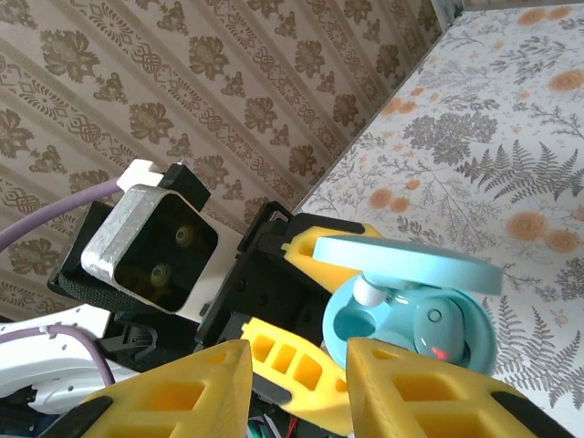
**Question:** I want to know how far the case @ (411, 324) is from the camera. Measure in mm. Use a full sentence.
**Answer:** The distance between the lens and the case @ (411, 324) is 117 mm.

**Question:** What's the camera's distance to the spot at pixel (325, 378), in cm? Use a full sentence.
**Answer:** The spot at pixel (325, 378) appears at a camera distance of 12.8 cm.

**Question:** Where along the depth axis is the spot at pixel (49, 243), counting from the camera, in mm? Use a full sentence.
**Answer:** The z-distance from the camera to the spot at pixel (49, 243) is 549 mm.

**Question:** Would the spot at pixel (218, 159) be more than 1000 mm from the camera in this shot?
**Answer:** No

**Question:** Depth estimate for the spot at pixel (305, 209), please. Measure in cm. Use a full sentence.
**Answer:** From the lens, the spot at pixel (305, 209) is about 68.9 cm away.

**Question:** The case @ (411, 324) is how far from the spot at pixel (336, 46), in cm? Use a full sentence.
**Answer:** Measured point to point, the spot at pixel (336, 46) and the case @ (411, 324) are 67.9 cm apart.

